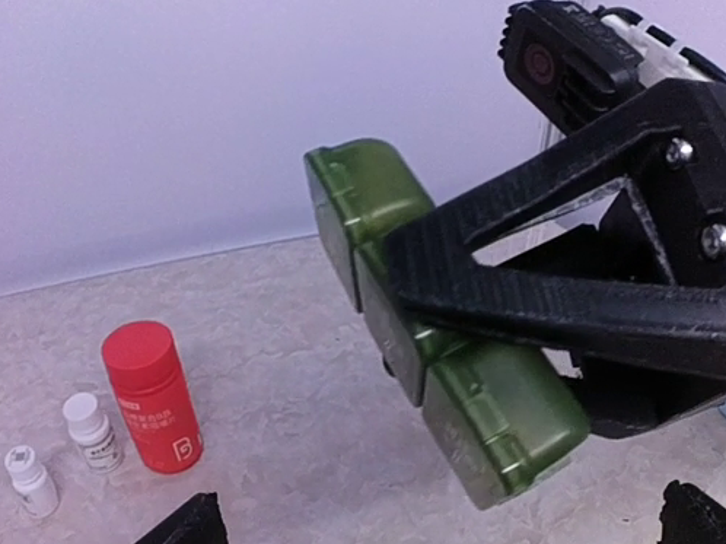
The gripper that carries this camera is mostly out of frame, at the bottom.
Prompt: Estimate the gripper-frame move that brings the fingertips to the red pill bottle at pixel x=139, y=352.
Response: left by 7.5 in, down by 3.4 in and forward by 6.8 in

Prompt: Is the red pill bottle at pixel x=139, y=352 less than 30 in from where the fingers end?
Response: yes

